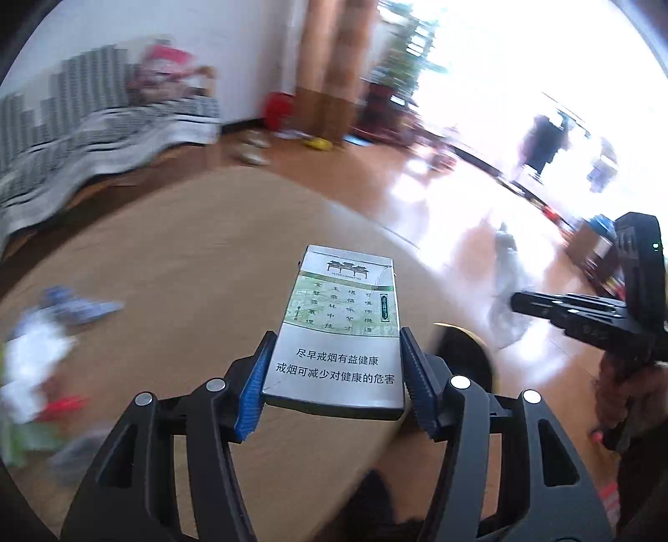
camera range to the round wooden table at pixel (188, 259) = 30cm
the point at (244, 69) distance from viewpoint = 147cm
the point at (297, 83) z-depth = 172cm
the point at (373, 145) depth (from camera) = 214cm
